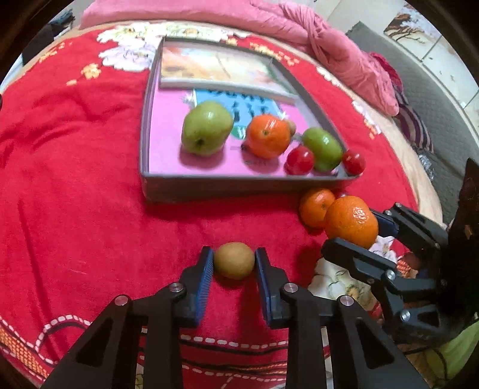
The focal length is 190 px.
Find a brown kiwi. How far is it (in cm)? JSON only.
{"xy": [234, 260], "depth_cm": 11.2}
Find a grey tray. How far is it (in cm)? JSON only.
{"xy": [239, 185], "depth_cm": 13.0}
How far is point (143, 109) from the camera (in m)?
0.115
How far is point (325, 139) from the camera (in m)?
0.174
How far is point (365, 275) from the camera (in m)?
0.087
